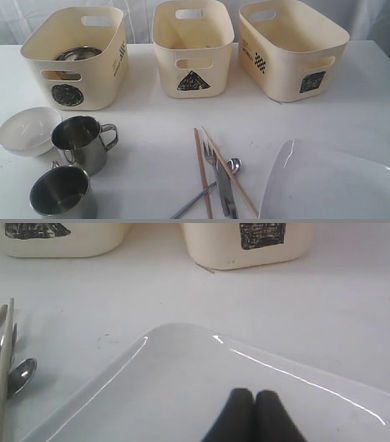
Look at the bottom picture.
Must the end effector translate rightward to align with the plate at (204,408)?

No

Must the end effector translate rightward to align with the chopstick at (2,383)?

No

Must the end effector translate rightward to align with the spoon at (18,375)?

No

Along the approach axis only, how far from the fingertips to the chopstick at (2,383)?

20.9 cm

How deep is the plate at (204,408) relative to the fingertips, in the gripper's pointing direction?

18.6 cm

